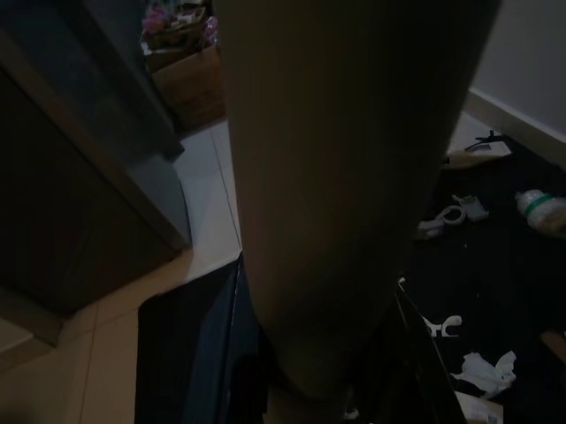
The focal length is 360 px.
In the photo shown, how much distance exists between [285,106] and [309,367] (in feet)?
0.162

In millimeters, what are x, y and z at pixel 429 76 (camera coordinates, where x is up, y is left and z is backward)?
(16, -18, -43)

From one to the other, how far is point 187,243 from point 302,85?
1.123m

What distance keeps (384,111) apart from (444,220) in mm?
887

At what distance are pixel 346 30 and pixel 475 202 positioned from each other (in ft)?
3.073

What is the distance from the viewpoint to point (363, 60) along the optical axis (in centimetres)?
4.2

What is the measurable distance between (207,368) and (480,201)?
94.2 centimetres

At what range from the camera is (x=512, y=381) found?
59.1cm

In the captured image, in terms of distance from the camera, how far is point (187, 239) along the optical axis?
1122 millimetres

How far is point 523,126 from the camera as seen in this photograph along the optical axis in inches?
35.28

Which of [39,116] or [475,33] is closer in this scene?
[475,33]

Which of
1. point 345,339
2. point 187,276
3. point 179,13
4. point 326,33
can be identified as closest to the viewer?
point 326,33

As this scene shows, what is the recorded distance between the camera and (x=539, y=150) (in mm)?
877

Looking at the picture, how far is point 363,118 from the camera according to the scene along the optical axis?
0.046 m

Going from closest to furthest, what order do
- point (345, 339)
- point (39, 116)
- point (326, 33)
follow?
point (326, 33) < point (345, 339) < point (39, 116)

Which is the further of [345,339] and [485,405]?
[485,405]

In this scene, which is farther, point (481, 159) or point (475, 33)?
point (481, 159)

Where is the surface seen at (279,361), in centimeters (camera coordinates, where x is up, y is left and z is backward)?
(-3.0, 0.1, -6.9)

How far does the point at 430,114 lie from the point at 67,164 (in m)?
0.980

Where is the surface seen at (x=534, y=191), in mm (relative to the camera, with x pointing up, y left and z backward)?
(41, -550, -778)

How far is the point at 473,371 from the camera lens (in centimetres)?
62.2

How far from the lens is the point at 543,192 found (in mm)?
819

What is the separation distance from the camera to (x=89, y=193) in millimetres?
903
